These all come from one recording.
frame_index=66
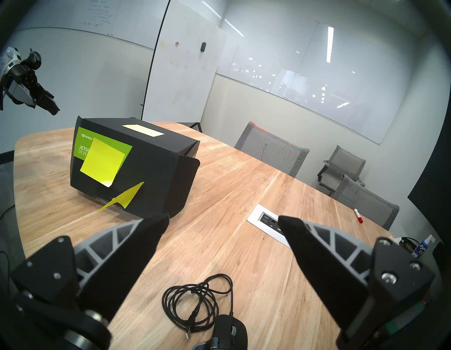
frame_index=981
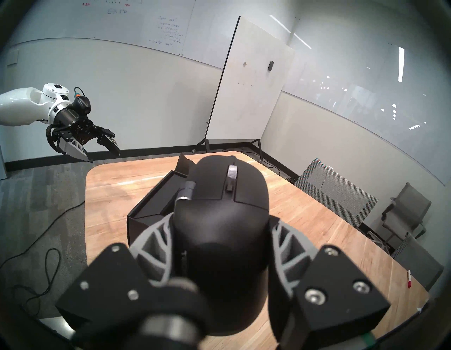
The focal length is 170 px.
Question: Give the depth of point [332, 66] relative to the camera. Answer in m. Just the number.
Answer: 2.1

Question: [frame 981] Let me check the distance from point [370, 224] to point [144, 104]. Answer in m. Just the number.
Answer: 3.2

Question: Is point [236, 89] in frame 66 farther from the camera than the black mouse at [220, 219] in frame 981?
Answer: Yes

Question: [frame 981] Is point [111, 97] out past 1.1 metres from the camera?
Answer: Yes

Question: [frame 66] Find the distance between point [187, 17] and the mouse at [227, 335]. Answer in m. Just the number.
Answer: 2.6

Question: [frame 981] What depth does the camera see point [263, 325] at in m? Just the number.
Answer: 0.4

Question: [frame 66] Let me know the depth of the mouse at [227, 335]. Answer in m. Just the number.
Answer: 0.2

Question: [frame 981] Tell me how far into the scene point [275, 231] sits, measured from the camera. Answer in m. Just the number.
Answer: 0.1

